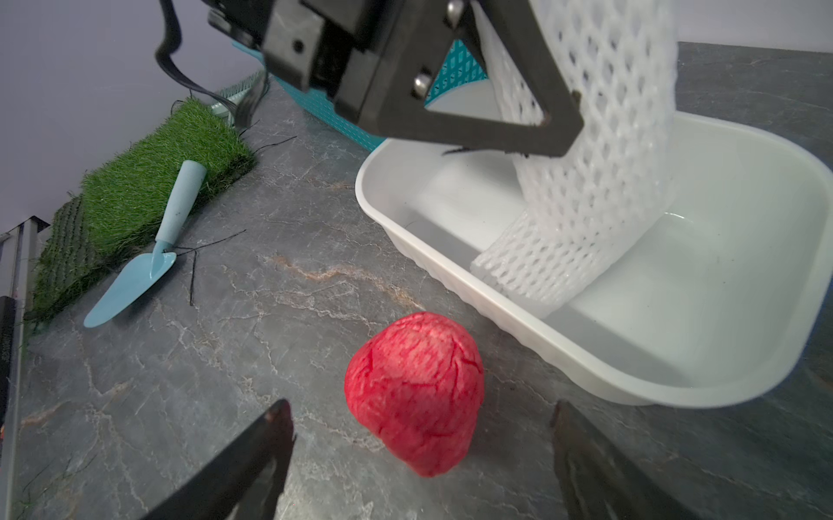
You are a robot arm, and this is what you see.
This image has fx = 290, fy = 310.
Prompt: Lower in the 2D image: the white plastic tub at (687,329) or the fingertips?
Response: In the 2D image, the fingertips appear lower than the white plastic tub at (687,329).

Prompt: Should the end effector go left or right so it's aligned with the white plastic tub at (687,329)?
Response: Should be right.

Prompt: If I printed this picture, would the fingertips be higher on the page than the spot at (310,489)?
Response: Yes.

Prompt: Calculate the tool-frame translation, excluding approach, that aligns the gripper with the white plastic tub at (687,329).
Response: It's 15.3 cm right and 2.4 cm down.

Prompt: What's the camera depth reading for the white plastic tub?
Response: Its depth is about 16.7 cm.

